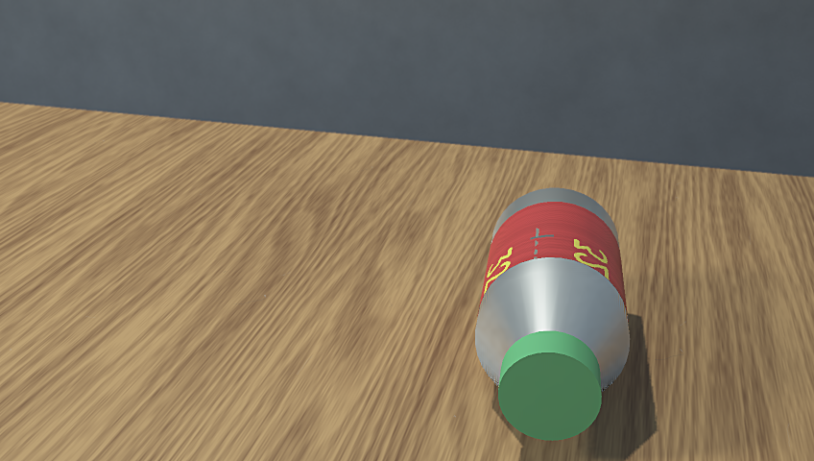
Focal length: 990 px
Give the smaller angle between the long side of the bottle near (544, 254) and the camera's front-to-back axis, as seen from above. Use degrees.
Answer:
8
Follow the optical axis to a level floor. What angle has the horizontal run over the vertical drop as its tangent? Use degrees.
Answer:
67
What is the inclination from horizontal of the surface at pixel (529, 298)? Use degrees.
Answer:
36
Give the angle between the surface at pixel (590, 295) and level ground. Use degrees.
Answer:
39
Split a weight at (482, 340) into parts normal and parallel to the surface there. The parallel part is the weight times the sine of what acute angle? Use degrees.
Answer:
89
